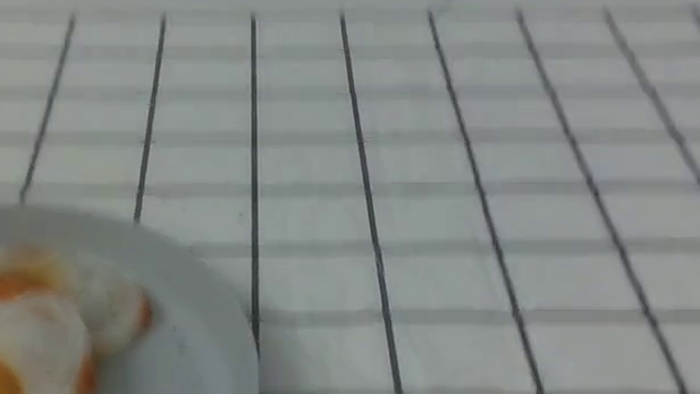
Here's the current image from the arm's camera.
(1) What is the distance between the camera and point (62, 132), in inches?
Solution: 18.2
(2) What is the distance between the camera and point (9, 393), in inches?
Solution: 12.0
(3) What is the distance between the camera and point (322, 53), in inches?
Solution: 20.9
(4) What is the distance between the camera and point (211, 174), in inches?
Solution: 17.2
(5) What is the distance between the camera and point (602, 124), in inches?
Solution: 19.1
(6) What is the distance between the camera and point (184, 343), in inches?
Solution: 13.7
